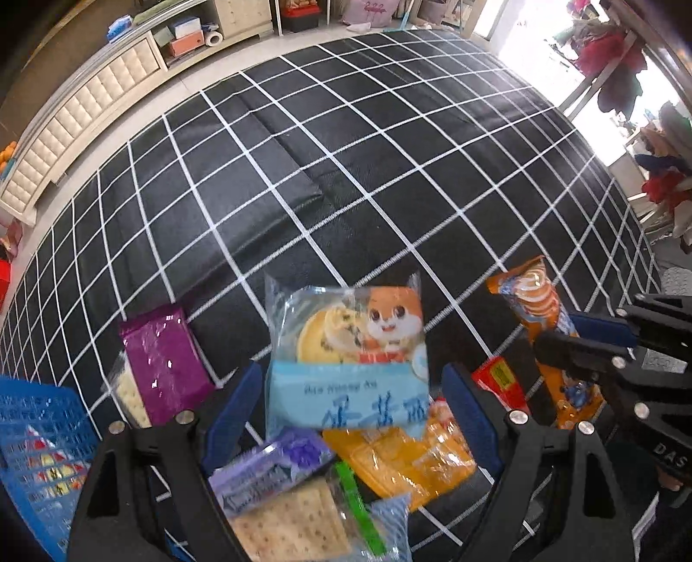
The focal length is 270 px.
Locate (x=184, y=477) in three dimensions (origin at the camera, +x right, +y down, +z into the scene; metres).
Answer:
(-0.042, 0.047, 0.044)

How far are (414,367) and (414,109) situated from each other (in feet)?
0.747

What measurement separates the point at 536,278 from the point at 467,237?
0.257ft

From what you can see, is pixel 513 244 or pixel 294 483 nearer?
pixel 294 483

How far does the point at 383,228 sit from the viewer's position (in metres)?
0.175

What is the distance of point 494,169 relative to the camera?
0.638 feet

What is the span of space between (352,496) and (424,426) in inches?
2.54

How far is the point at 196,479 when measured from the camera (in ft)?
0.147

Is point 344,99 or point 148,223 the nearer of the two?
point 148,223

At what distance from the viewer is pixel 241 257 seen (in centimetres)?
16.5

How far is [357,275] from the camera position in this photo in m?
0.167

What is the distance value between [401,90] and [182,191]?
228 mm

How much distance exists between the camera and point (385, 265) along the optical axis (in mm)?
169

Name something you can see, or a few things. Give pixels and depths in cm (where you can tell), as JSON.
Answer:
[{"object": "yellow-orange packet", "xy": [402, 458], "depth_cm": 13.7}, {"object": "light blue squirrel-print snack packet", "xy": [346, 346], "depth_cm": 12.2}, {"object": "lavender packet", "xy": [268, 471], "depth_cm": 11.1}, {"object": "white low cabinet", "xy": [87, 113]}, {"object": "white grid", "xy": [389, 151], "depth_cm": 19.0}, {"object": "red packet", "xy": [498, 381], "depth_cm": 15.0}]

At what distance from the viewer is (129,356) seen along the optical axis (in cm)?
12.5

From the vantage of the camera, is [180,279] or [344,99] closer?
[180,279]

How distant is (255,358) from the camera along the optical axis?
0.500 feet

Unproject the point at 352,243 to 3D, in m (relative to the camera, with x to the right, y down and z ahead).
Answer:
(0.001, -0.031, 0.171)
